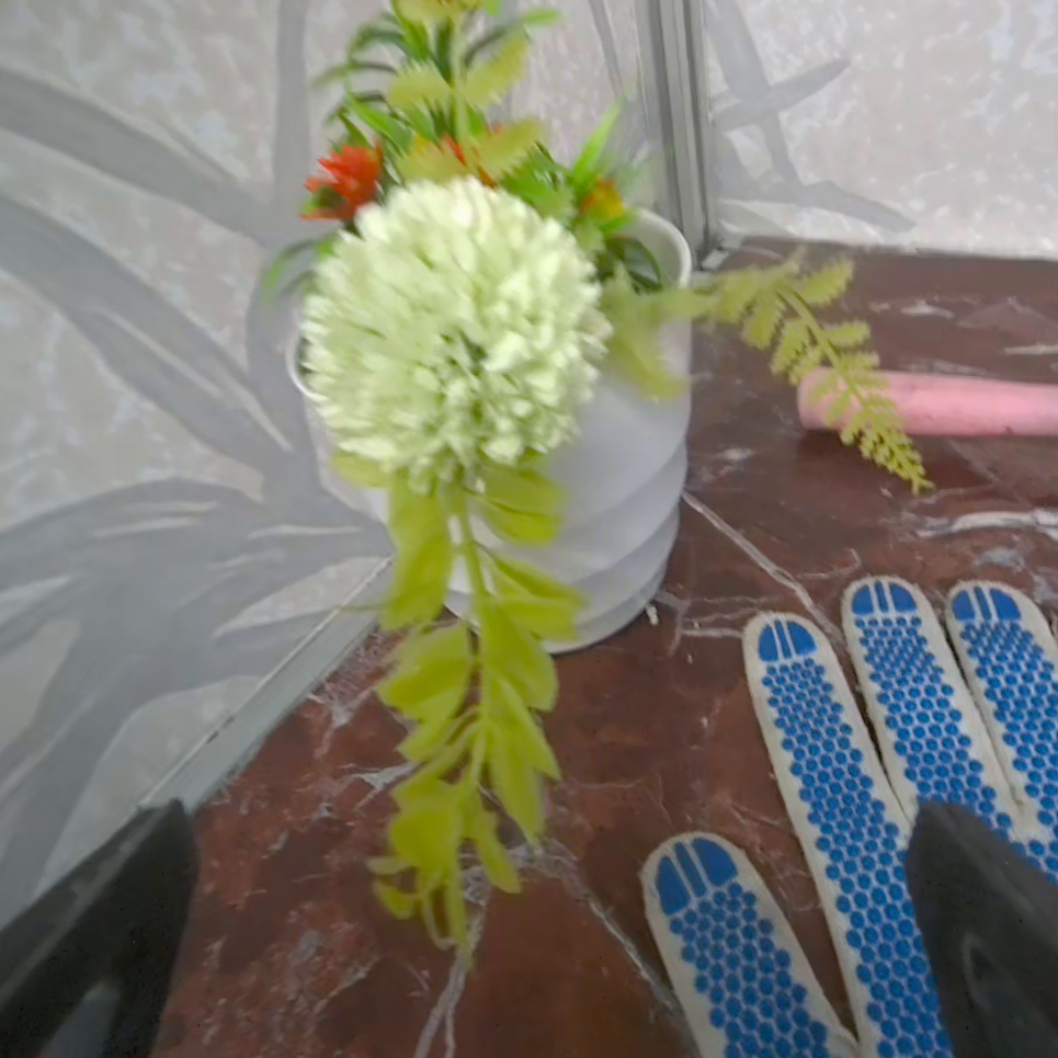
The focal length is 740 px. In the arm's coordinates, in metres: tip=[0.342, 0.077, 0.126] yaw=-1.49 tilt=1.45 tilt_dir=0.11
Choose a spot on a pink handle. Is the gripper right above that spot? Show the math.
Pink handle: pixel (952, 406)
Going straight down, the gripper lands: below the picture
Offset right in the picture ≈ 0.146 m
Offset up in the picture ≈ 0.194 m
Picture right, in the arm's axes = (cos(yaw), sin(yaw)) = (cos(-1.49), sin(-1.49)) = (0.081, -0.997)
Picture up, in the arm's axes = (-sin(yaw), cos(yaw)) = (0.997, 0.081)
Move = offset right × picture right + offset up × picture up = 0.146 × (0.081, -0.997) + 0.194 × (0.997, 0.081) = (0.205, -0.130) m
New position = tip + move = (0.342, 0.077) + (0.205, -0.130) = (0.547, -0.053) m
Length of the move = √(0.205² + (-0.130)²) = 0.243 m
Lined up (within 0.02 m)? 0.243 ≥ 0.02, so no
